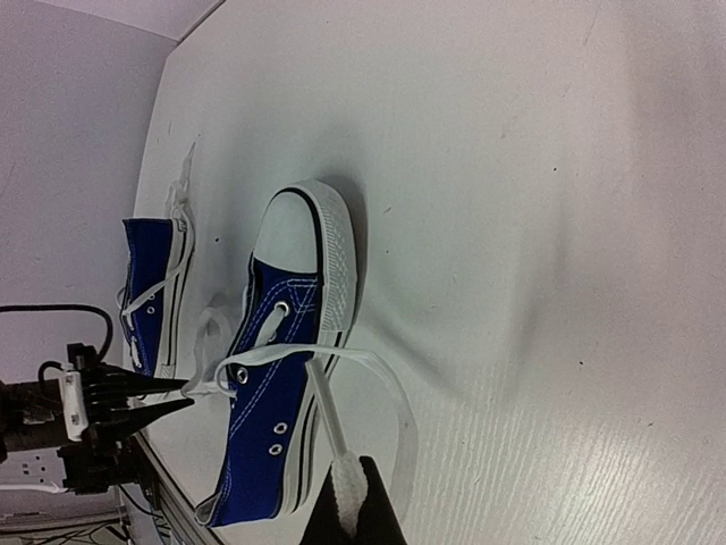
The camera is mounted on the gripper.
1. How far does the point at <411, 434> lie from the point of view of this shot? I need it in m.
0.203 m.
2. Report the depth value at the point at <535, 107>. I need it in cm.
16.4 cm.
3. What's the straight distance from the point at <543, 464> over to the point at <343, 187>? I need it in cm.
20.2 cm.
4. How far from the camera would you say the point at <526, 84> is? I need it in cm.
16.7 cm.
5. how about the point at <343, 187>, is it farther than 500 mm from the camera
No.
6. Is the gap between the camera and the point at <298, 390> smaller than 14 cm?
No.
